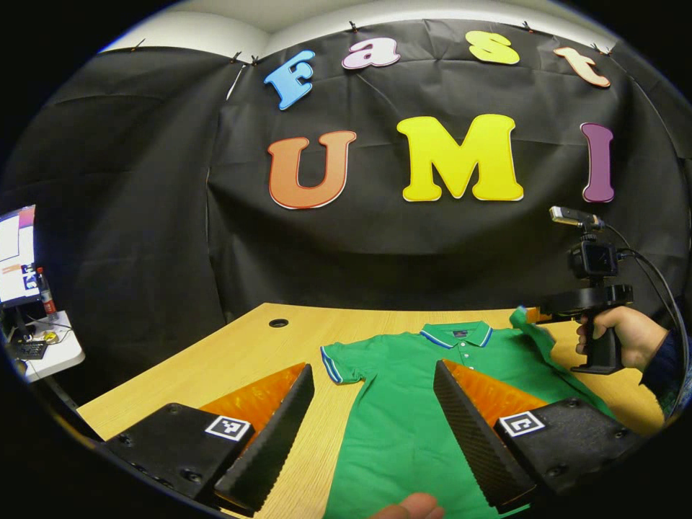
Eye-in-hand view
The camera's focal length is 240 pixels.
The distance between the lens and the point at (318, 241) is 69.2 centimeters.
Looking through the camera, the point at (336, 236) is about 67.4 centimeters away.
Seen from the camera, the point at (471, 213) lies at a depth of 53.4 centimeters.
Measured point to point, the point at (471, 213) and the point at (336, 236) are 39.1 centimeters apart.
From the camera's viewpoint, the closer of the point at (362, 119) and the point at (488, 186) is the point at (488, 186).
